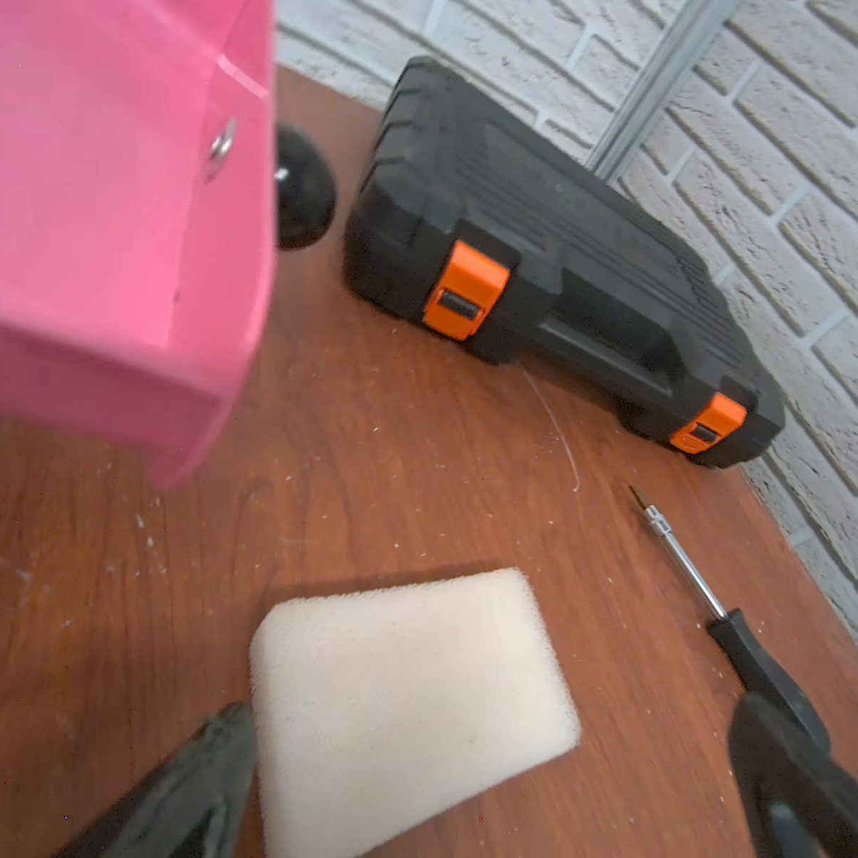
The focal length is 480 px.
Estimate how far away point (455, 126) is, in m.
0.353
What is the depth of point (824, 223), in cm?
46.7
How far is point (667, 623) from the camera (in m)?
0.294
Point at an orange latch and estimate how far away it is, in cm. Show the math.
Position in the image: (472, 281)
Endpoints: (447, 334), (484, 255)
Apparent size = sqrt((484 - 447)^2 + (334 - 255)^2) = 87 px
Real size ≈ 5.5 cm
Depth = focal length * real size / apparent size = 480 * 5.5 / 87 = 30.3 cm
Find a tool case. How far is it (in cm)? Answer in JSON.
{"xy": [495, 245], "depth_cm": 28.7}
